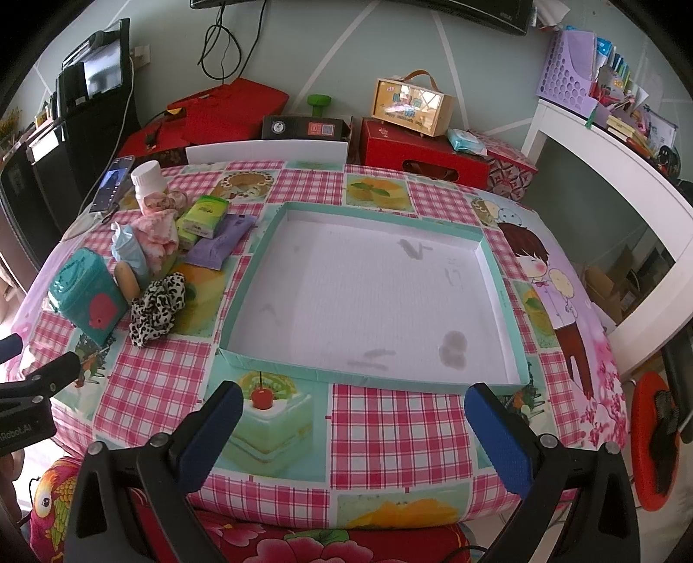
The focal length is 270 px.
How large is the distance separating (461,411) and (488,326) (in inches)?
4.40

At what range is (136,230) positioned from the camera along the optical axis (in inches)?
9.34

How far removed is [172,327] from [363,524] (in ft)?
0.869

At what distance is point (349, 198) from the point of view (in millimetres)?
413

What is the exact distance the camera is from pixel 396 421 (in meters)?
0.210

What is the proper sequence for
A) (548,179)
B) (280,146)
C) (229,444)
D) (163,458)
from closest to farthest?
(163,458)
(229,444)
(280,146)
(548,179)

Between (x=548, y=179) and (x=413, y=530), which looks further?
(x=548, y=179)

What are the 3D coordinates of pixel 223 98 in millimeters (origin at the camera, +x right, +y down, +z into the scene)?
(-328, -534, 470)

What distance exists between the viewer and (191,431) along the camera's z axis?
0.217ft

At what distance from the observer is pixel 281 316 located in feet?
0.856

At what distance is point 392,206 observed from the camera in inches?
16.19

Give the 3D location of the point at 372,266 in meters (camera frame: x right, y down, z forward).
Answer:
(0.025, -0.047, 0.318)

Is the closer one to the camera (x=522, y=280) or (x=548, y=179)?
(x=522, y=280)

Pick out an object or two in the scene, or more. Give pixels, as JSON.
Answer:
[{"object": "white shelf", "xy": [616, 173]}]

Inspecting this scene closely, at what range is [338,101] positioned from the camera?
2.128 ft

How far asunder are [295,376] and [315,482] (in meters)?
0.093

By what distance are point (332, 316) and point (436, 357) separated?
0.112 meters

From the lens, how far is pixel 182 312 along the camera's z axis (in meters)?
0.253
